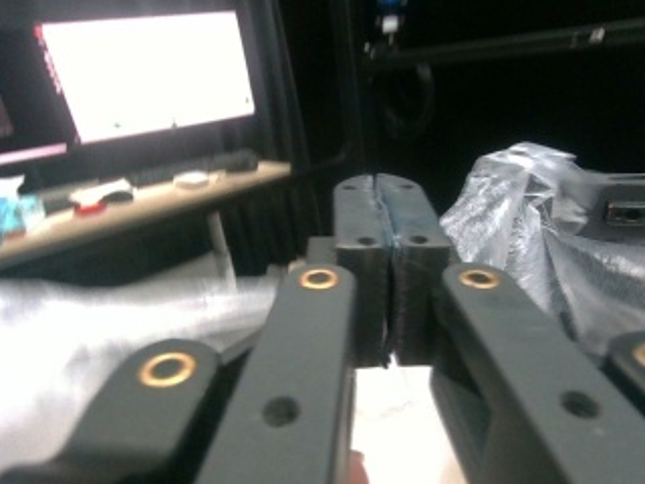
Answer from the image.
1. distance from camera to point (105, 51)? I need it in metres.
~1.332 metres
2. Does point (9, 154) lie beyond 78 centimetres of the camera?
yes
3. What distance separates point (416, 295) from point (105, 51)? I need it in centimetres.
~152.3 centimetres
